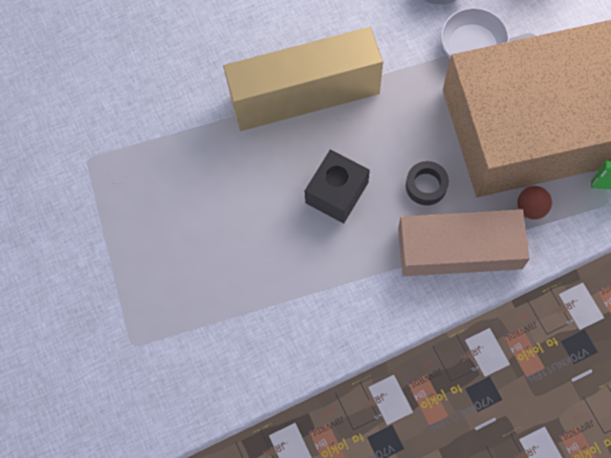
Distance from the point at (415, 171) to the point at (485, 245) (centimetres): 12.6 centimeters
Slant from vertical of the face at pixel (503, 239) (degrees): 90°
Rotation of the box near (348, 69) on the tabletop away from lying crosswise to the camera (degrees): 16°
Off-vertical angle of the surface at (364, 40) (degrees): 90°
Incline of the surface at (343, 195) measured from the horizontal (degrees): 0°
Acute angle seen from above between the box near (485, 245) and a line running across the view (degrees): 3°
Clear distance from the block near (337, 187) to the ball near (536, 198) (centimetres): 17.6 centimeters
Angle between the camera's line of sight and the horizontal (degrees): 71°
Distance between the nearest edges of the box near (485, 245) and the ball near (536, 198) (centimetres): 0.5 centimeters
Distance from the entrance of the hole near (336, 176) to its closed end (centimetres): 1.1 centimeters
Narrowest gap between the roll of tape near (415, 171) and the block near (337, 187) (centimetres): 4.4 centimeters
